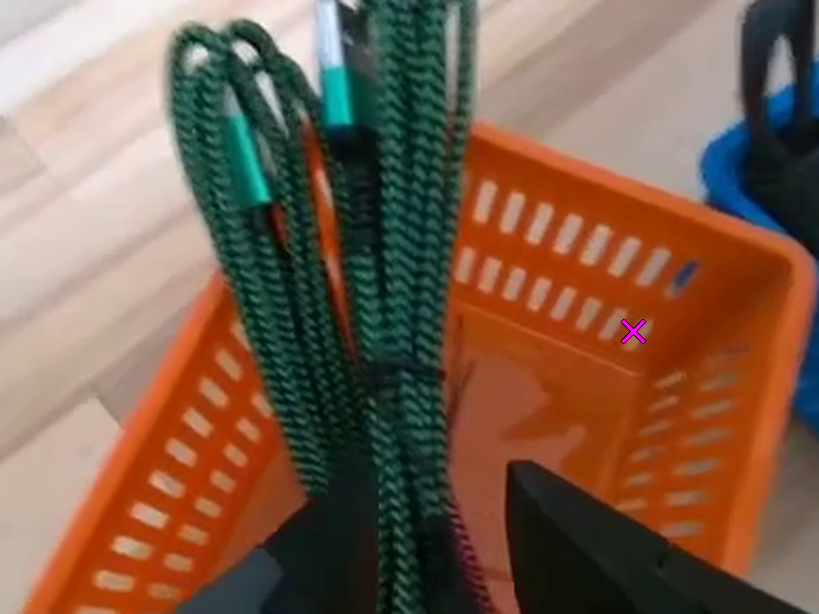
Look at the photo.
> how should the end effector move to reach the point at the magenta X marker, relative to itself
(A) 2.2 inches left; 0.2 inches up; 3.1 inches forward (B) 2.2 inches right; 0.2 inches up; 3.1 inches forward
B
